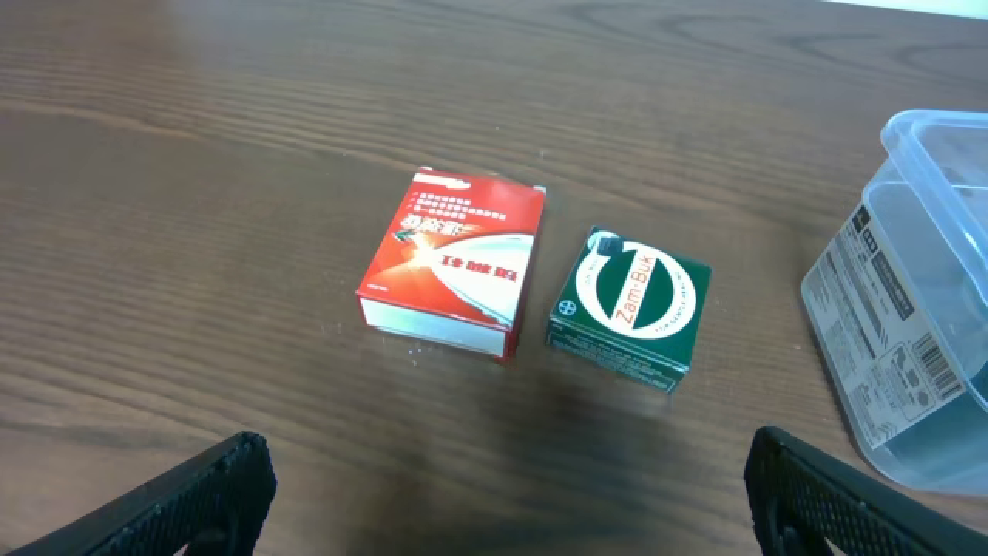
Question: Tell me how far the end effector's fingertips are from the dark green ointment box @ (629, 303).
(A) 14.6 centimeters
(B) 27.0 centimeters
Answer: A

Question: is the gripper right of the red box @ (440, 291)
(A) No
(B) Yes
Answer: B

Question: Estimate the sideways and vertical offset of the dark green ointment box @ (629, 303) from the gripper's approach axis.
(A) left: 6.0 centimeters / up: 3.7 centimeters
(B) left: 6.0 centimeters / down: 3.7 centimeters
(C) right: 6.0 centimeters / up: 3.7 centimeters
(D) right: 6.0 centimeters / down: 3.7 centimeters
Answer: D

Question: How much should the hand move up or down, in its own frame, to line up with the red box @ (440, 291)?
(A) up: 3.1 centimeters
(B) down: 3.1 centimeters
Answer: B

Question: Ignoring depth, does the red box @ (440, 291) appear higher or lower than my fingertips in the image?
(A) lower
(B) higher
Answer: B

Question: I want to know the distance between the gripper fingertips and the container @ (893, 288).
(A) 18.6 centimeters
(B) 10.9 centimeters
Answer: A

